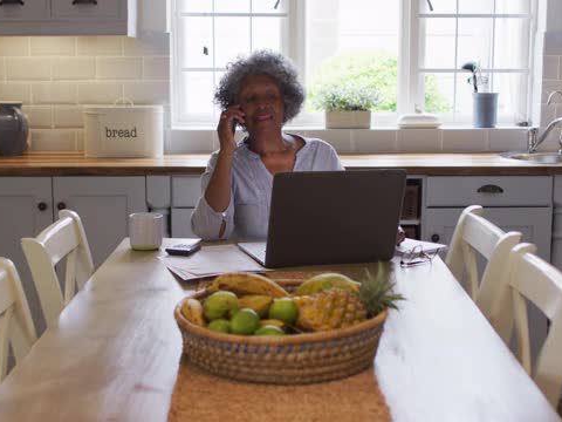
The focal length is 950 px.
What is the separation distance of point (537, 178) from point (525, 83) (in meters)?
0.97

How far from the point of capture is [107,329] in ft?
5.91

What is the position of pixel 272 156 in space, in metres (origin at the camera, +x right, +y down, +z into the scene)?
(-0.03, -0.18, 3.16)

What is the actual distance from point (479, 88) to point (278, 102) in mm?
1852

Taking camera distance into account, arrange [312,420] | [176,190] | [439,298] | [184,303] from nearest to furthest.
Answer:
[312,420] < [184,303] < [439,298] < [176,190]

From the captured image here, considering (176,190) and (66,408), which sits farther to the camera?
(176,190)

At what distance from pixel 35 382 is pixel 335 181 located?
0.93 meters

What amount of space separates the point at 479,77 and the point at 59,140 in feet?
6.75

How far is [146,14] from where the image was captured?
4.41 meters

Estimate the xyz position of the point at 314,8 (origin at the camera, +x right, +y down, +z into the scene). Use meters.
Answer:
(0.16, -0.99, 4.65)

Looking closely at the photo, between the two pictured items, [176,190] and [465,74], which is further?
[465,74]

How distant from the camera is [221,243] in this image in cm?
268

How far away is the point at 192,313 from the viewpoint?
5.13ft

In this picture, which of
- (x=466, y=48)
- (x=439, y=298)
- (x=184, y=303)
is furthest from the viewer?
(x=466, y=48)

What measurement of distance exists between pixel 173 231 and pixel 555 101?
6.49 feet

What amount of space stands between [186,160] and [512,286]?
7.54 ft

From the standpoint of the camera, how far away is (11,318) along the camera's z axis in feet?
6.38

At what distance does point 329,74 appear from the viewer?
468 centimetres

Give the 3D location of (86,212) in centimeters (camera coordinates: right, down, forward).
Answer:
(-80, 1, 389)

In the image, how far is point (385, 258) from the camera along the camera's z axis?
240 centimetres

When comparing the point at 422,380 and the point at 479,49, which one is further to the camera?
the point at 479,49

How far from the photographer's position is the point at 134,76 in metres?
4.44

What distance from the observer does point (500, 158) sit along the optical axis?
4262mm
